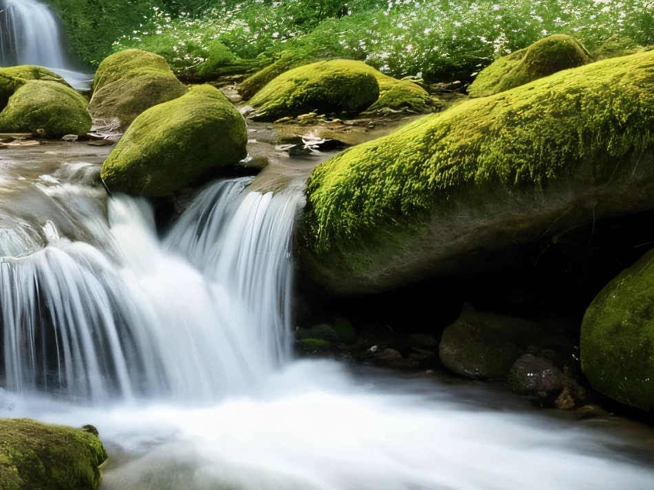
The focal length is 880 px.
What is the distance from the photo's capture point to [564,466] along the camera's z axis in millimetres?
4388

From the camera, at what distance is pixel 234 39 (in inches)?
453

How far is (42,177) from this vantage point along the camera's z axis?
6.09 m

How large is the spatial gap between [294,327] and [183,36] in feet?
24.6

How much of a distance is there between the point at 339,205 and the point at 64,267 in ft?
5.24

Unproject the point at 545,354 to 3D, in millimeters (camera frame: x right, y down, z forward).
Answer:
(1014, 514, 5107)

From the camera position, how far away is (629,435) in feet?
15.2

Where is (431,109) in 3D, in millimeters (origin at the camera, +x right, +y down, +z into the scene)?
(855, -1255, 8446)

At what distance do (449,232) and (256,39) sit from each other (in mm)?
7327

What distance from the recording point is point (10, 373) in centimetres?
462

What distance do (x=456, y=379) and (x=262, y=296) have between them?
3.70ft

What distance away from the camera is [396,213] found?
4876mm

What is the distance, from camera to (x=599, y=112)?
4585mm

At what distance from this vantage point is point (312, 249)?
5357 millimetres

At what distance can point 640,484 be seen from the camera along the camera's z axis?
14.0 feet

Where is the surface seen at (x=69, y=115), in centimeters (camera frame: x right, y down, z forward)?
(-234, -117, 776)
